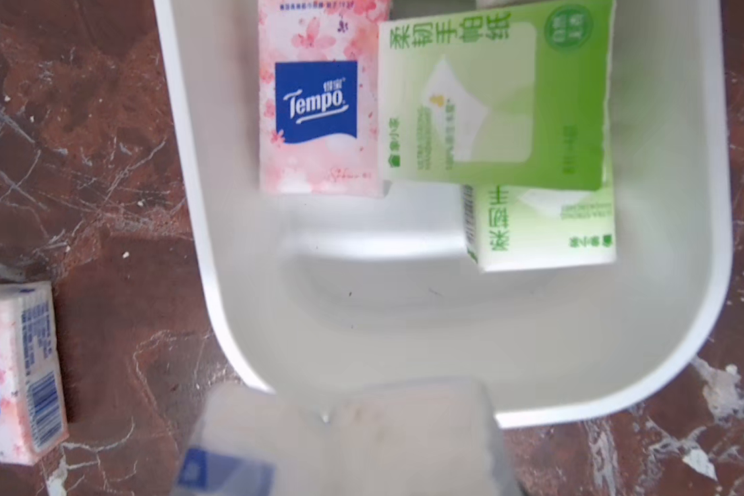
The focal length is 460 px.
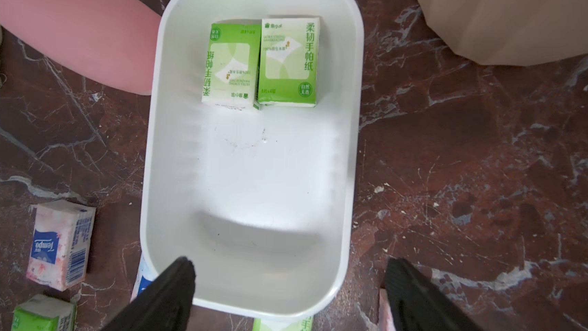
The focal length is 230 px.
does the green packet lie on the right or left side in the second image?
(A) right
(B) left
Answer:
(B)
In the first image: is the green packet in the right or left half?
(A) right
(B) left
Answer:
(A)
